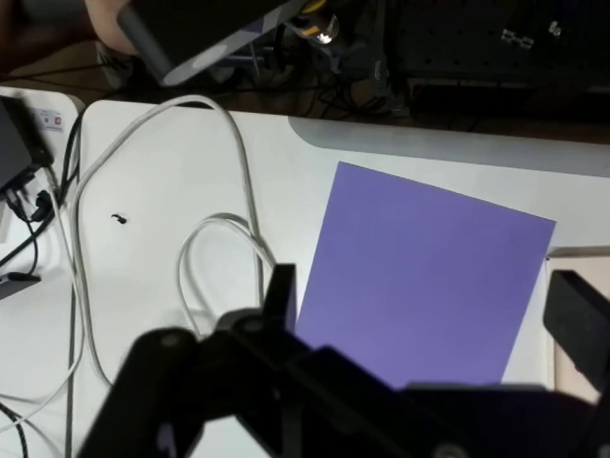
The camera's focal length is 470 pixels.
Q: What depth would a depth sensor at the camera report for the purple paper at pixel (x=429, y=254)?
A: Looks like 0.549 m.
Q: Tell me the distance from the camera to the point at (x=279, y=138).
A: Depth: 0.596 m.
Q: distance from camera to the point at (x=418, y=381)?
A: I'd say 0.571 m.
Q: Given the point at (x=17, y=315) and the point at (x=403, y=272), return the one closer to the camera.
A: The point at (x=403, y=272), it seems.
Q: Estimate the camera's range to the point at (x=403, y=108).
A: That's 0.580 m.
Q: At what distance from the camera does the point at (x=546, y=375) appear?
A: 0.521 m.
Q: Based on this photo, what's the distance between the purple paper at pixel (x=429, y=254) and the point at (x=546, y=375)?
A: Roughly 0.192 m.
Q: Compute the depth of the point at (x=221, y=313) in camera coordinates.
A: I'd say 0.651 m.
